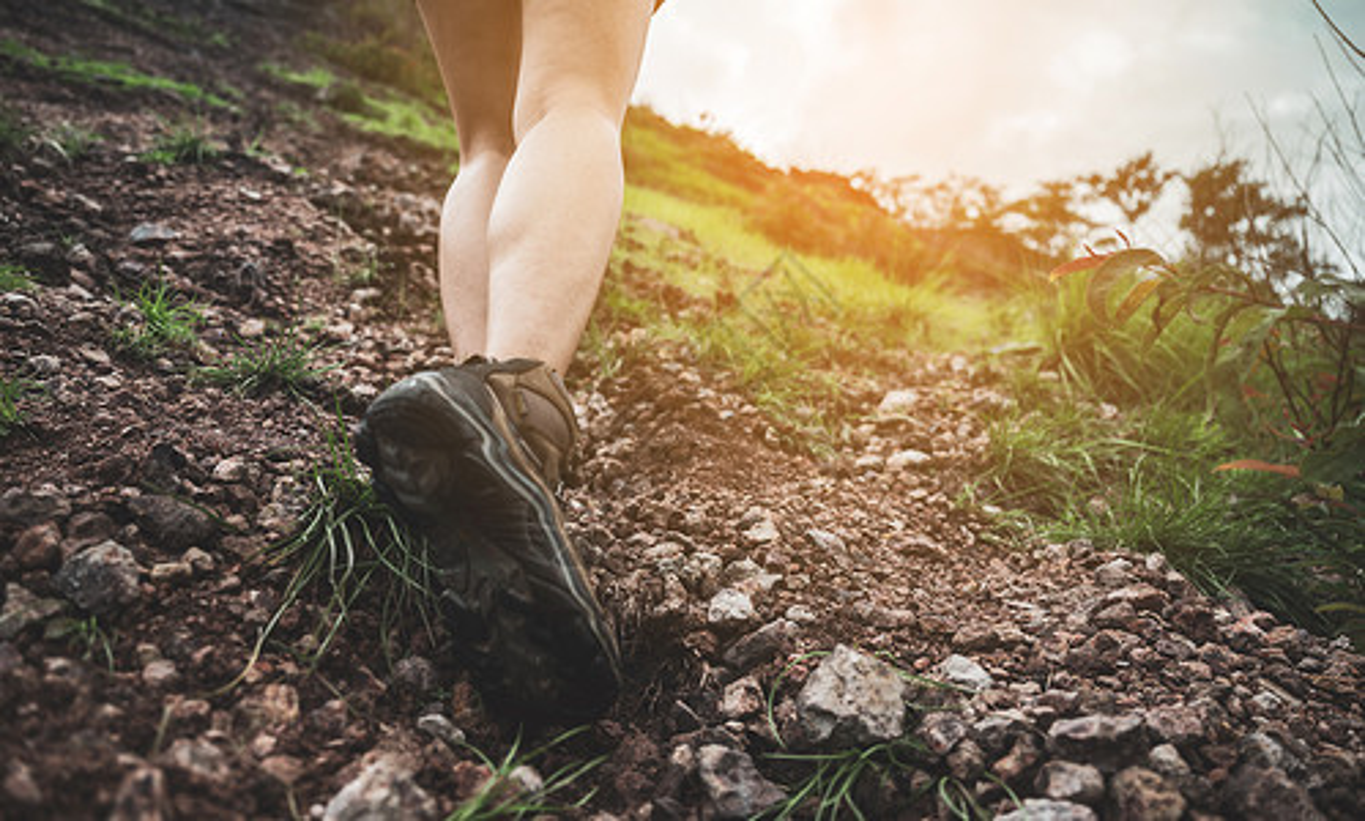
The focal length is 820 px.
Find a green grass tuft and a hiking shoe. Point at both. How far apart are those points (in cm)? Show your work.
Green grass tuft: at (269, 368), depth ~ 89.7 cm
Hiking shoe: at (499, 526), depth ~ 57.8 cm
Difference in the image plane ~ 34.7 cm
Depth difference = 89.7 - 57.8 = 31.9 cm
Distance = sqrt(difference in the image plane**2 + depth difference**2) = sqrt(34.7**2 + 31.9**2) = 47.1 cm
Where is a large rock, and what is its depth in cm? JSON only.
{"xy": [852, 699], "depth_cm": 61.6}
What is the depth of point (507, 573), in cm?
57.3
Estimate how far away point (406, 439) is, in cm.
57.7
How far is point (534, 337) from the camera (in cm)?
70.3
